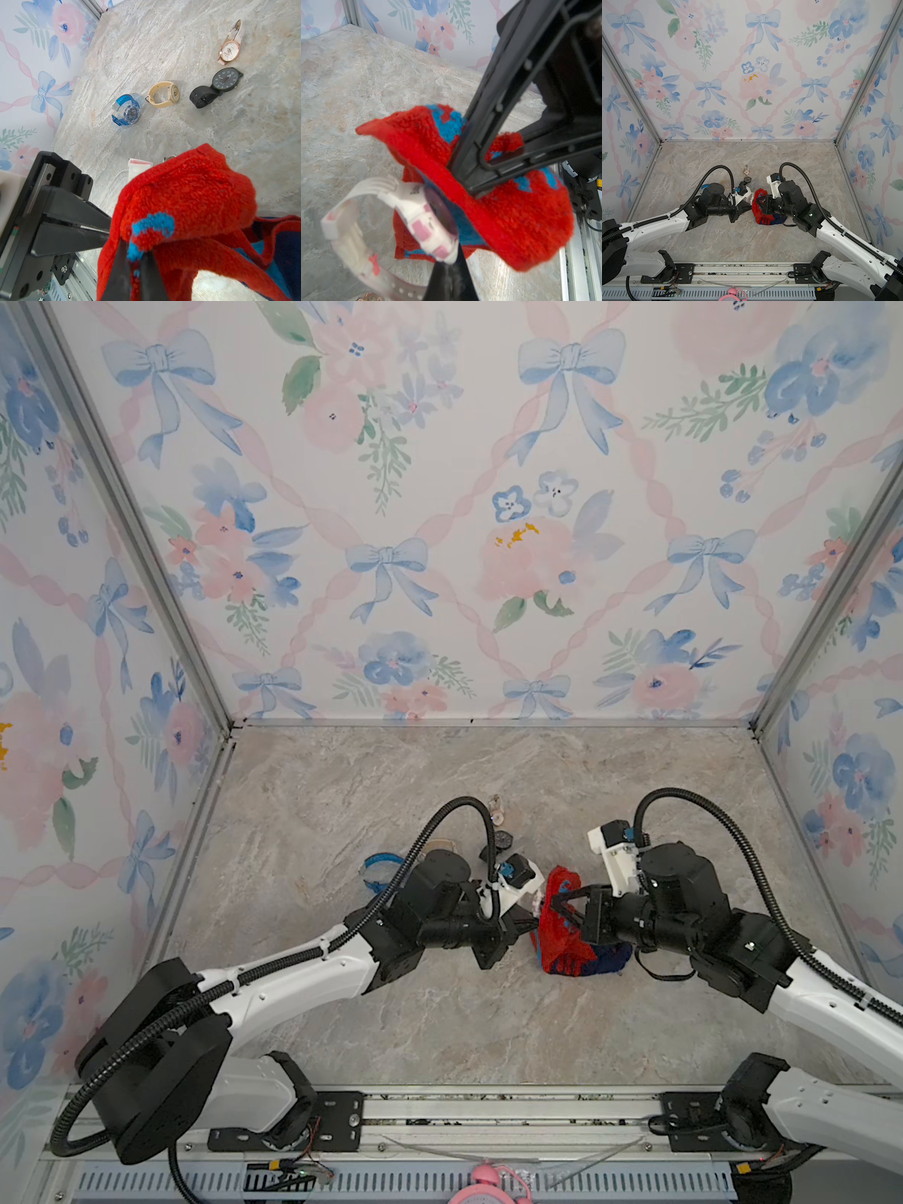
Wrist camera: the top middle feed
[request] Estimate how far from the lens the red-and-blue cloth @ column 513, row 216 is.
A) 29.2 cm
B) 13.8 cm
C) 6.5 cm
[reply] C
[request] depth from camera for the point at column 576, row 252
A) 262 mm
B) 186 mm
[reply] A
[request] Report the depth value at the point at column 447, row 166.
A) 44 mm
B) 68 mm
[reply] B
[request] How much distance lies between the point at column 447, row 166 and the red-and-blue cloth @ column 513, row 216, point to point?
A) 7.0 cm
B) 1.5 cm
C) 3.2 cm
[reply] C
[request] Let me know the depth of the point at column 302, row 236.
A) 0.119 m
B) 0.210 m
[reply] B
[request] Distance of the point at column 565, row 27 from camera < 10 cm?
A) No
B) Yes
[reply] B
